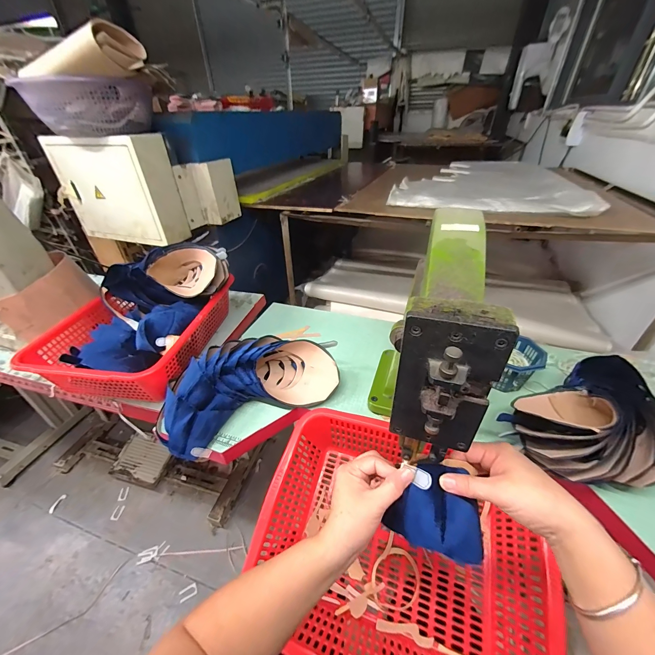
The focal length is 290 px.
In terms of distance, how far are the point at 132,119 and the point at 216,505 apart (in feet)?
4.530

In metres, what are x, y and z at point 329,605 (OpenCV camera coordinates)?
(0.003, 0.472, 0.492)

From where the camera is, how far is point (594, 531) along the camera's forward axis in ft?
0.796

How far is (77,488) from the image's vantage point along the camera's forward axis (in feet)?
3.818

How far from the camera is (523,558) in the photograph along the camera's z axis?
1.465 feet

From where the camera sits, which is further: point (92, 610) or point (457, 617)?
point (92, 610)

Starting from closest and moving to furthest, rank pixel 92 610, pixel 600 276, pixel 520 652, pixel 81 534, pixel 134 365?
pixel 520 652, pixel 134 365, pixel 92 610, pixel 81 534, pixel 600 276

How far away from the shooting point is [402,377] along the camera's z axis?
0.829ft

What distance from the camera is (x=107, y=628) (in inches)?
34.24

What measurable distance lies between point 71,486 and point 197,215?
1.227 metres

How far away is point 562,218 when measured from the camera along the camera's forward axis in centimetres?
105.8

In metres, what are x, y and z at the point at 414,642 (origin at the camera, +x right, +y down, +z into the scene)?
(0.138, 0.498, 0.459)

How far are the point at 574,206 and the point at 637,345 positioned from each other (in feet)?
1.969

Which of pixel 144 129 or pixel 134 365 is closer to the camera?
pixel 134 365

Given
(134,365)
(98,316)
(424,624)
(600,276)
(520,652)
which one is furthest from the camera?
(600,276)

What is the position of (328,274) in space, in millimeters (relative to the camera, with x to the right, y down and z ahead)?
(8, -356, 1933)

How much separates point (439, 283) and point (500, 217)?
108.2 centimetres

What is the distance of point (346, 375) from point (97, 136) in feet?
3.779

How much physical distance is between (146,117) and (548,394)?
4.765 ft

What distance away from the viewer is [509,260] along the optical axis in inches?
75.44

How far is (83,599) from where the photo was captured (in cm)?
90.1

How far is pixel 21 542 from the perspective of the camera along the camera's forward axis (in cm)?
103.0
